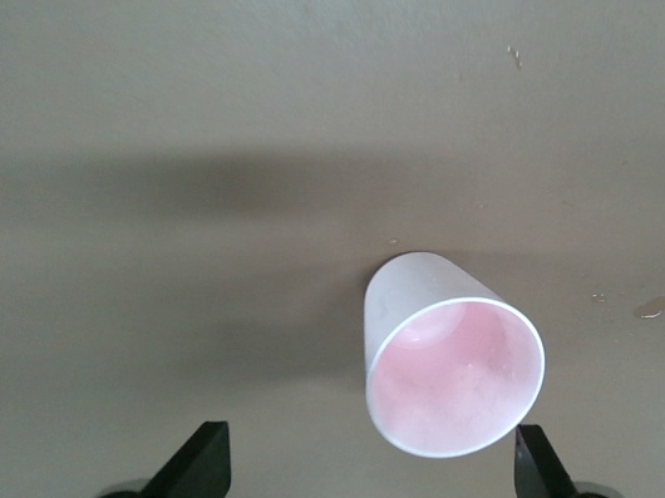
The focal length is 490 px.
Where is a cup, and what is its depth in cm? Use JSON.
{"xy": [456, 361], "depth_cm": 25.5}
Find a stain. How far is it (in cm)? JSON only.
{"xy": [650, 309], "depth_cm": 31.1}
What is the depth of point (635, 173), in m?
0.274
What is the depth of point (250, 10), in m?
0.205
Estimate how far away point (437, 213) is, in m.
0.256
